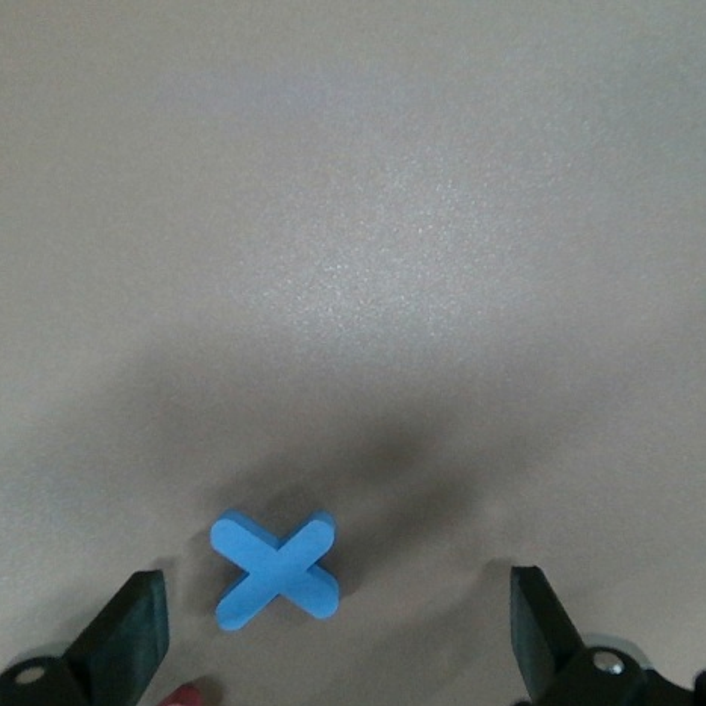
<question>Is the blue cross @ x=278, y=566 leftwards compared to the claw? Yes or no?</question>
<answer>yes</answer>
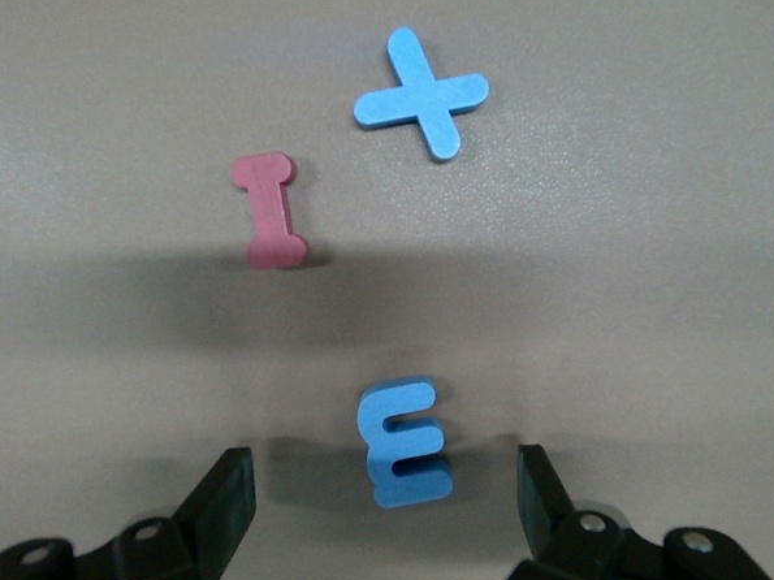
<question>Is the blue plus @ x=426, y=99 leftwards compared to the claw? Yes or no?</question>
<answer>no</answer>
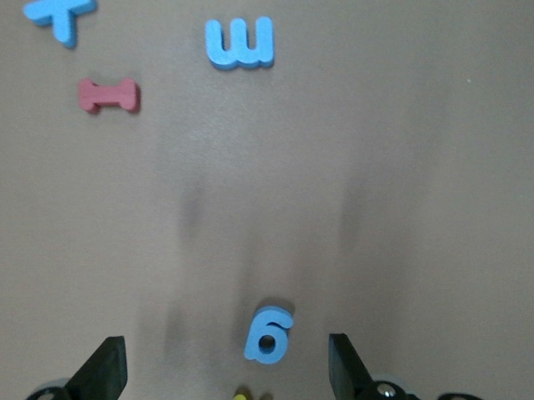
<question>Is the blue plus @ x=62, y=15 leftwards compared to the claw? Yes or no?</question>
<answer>yes</answer>
